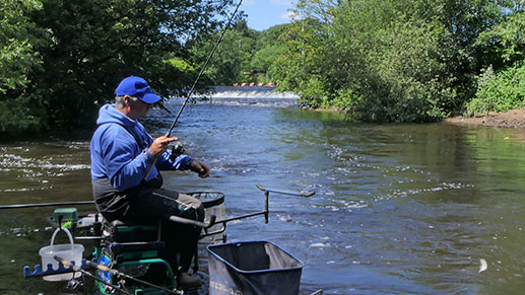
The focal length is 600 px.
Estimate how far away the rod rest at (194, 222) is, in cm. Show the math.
Edge pixels: (168, 219), (212, 225)
Real size ≈ 35.1 cm
Size in pixels = √((212 - 168)² + (225 - 219)²) = 44 px
Distance = focal length × real size / size in pixels = 600 × 35.1 / 44 = 478.6 cm
